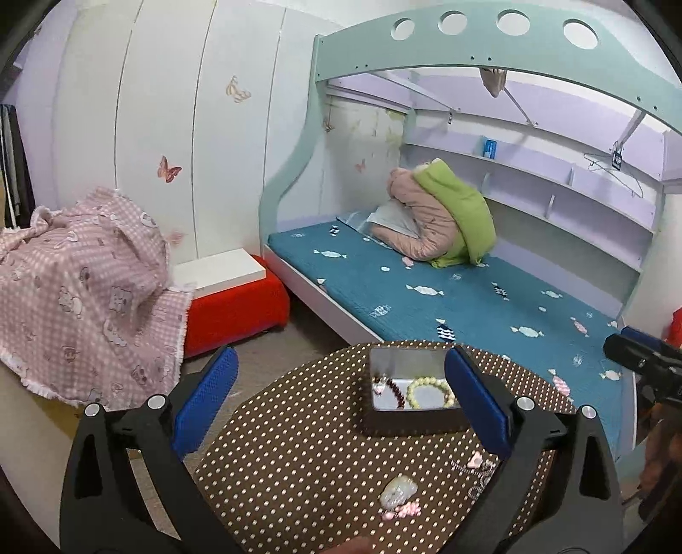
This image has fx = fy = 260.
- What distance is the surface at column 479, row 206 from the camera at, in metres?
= 1.273
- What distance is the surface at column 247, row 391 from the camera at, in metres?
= 1.027
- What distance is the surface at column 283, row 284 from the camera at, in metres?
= 1.391
